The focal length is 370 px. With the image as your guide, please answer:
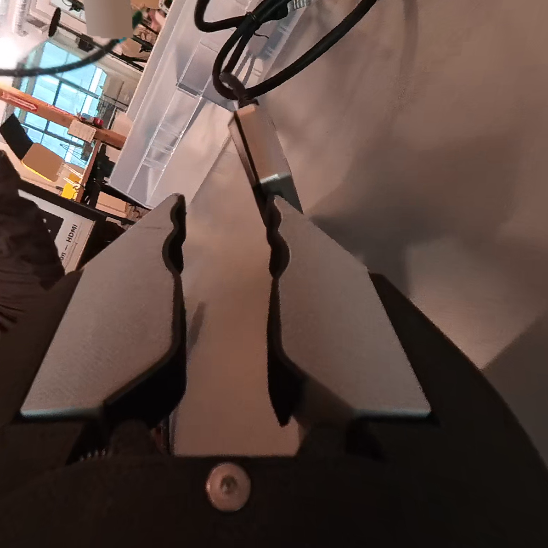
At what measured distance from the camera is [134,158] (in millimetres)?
385

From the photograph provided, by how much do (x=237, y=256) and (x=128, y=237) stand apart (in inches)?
7.86

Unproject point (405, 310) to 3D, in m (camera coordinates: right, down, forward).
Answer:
(0.029, 0.007, 0.090)

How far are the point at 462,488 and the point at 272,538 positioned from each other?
0.030m

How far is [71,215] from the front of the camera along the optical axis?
803 mm

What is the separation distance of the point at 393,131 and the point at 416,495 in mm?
179

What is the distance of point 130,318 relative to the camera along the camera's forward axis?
7.9 cm

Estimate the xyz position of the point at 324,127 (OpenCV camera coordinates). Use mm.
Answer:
(33, -102, 249)

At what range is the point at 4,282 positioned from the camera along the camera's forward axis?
17.75 inches

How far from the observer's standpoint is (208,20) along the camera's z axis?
309mm

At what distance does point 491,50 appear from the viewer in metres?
0.160

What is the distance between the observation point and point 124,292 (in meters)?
0.084

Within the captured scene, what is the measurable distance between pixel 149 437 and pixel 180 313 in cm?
2.7

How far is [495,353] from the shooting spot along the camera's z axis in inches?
5.18

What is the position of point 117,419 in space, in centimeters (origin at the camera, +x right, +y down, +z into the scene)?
(-2.7, 2.4, 6.4)

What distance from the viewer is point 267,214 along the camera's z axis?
0.415ft
